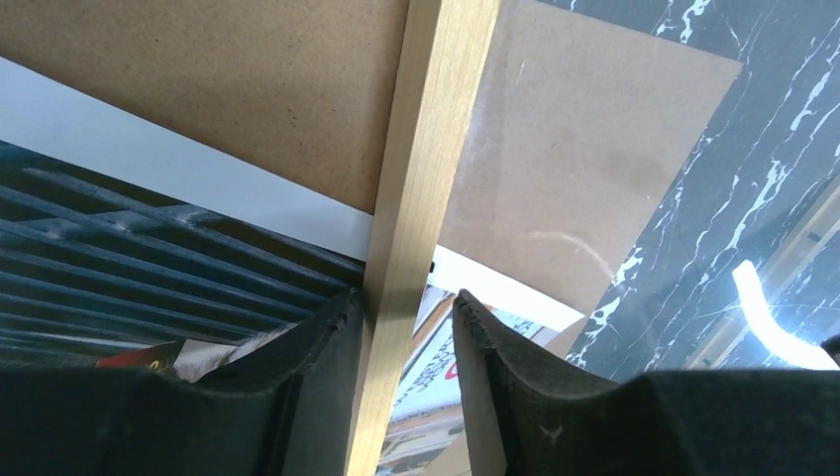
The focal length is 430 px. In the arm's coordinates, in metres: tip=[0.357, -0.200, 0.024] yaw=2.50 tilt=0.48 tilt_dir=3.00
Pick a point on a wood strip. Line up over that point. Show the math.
Wood strip: pixel (450, 25)
Where the gripper would land: (405, 293)
Offset right in the picture ≈ 0.009 m
Offset up in the picture ≈ 0.085 m
Picture right, in the arm's axes = (cos(yaw), sin(yaw)) = (cos(2.50), sin(2.50)) = (-0.801, 0.598)
Picture up, in the arm's axes = (-sin(yaw), cos(yaw)) = (-0.598, -0.801)
Move = offset right × picture right + offset up × picture up = 0.009 × (-0.801, 0.598) + 0.085 × (-0.598, -0.801) = (-0.058, -0.063) m
Goal = tip + move = (0.357, -0.200) + (-0.058, -0.063) = (0.299, -0.263) m
Distance to move = √((-0.058)² + (-0.063)²) = 0.086 m
Lined up to begin with (within 0.02 m)? 0.086 ≥ 0.02, so no
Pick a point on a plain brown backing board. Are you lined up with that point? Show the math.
Plain brown backing board: pixel (261, 74)
Where the gripper would land: (405, 293)
Offset right in the picture ≈ -0.032 m
Offset up in the picture ≈ 0.076 m
Picture right, in the arm's axes = (cos(yaw), sin(yaw)) = (cos(2.50), sin(2.50)) = (-0.801, 0.598)
Picture up, in the arm's axes = (-sin(yaw), cos(yaw)) = (-0.598, -0.801)
Move = offset right × picture right + offset up × picture up = -0.032 × (-0.801, 0.598) + 0.076 × (-0.598, -0.801) = (-0.020, -0.080) m
Goal = tip + move = (0.357, -0.200) + (-0.020, -0.080) = (0.337, -0.280) m
Distance to move = √((-0.020)² + (-0.080)²) = 0.082 m
Lined up (within 0.02 m)? 0.082 ≥ 0.02, so no
